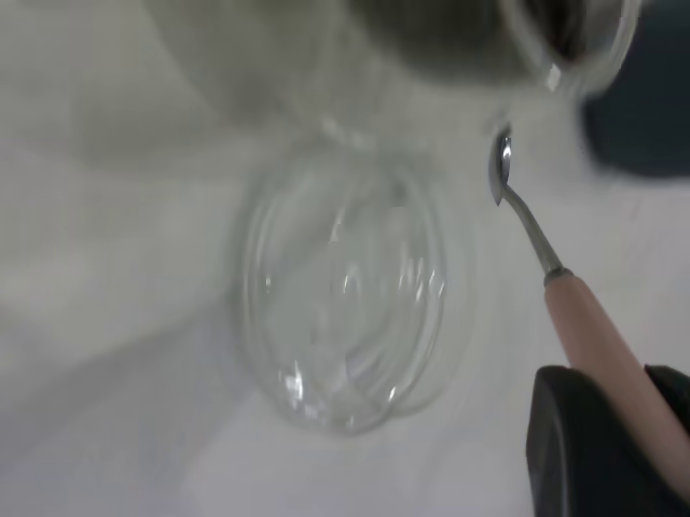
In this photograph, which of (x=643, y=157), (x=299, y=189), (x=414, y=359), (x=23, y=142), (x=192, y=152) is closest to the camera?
(x=23, y=142)

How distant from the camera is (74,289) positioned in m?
0.15

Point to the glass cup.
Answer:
[569,32]

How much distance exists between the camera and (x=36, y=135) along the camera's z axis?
0.14 metres

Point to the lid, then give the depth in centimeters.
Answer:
(345, 296), 21.5 centimeters

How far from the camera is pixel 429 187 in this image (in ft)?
0.82

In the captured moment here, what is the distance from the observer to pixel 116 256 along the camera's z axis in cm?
15.5

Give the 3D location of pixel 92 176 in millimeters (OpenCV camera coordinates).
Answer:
(-59, -20, 150)

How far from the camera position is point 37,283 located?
0.14 metres

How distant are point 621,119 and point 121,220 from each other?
0.824 ft

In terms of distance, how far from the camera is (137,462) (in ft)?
0.53

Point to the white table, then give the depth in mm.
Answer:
(97, 269), 152 mm

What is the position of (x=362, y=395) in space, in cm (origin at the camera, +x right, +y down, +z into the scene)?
(0.3, 4.4, 22.5)

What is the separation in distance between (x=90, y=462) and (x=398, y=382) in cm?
11.7

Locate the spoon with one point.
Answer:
[561, 291]

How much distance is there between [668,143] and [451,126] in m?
0.12

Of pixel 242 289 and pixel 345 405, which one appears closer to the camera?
pixel 242 289

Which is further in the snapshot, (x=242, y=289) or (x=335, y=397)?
(x=335, y=397)

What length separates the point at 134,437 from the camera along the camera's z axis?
160mm

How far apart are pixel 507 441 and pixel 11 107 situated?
0.807ft

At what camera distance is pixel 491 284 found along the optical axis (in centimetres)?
28.9
